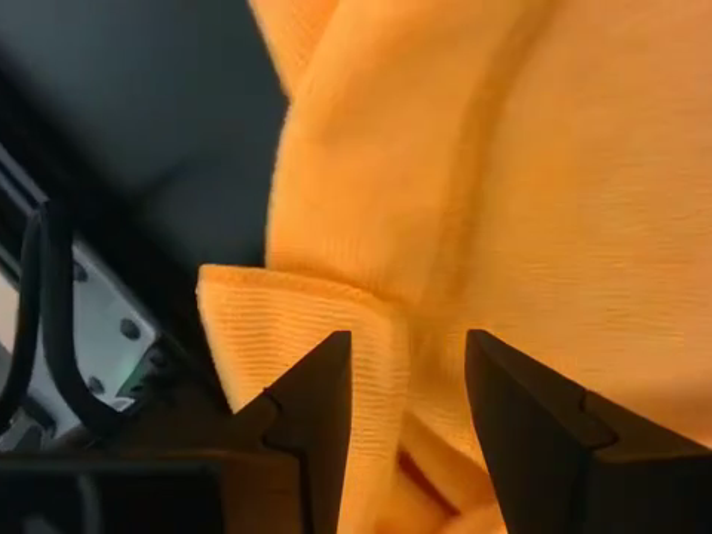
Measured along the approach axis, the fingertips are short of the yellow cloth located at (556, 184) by 7 millimetres.
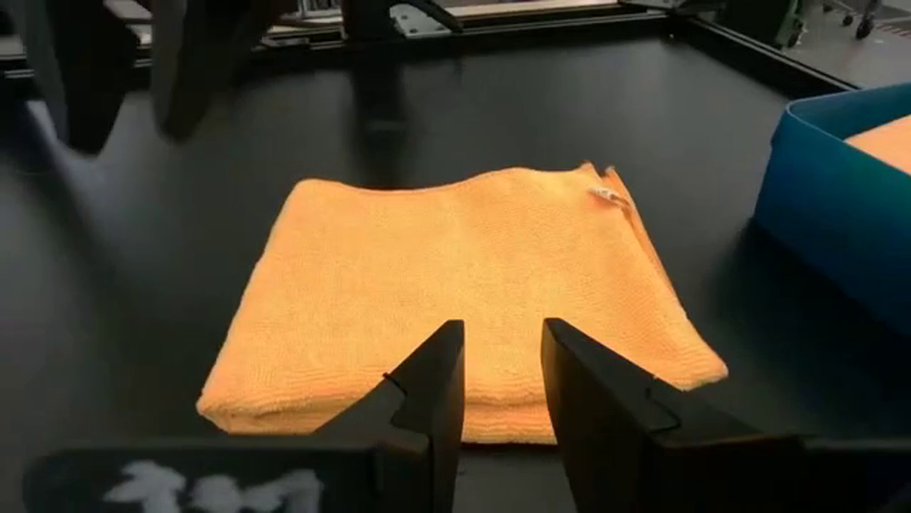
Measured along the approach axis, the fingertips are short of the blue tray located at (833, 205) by 119 millimetres.
